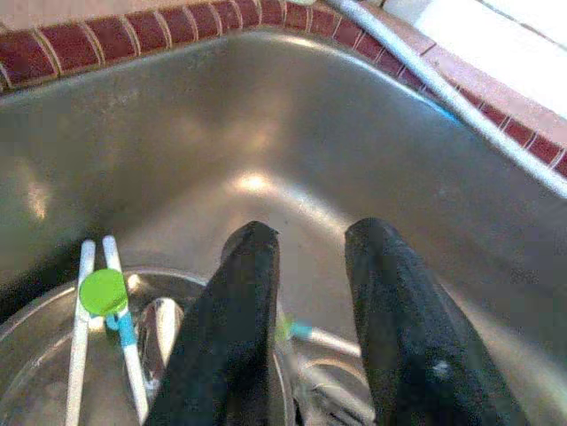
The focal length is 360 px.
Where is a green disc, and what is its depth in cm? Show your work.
Location: (103, 295)
Edge pixels: (97, 271), (107, 314)
Apparent size = sqrt((107 - 97)^2 + (314 - 271)^2) = 44 px
True size: about 2.5 cm
Distance from the camera = focal length * true size / apparent size = 360 * 2.5 / 44 = 20.5 cm
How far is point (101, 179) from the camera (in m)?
0.187
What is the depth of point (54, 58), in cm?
13.6
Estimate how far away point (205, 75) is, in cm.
20.7
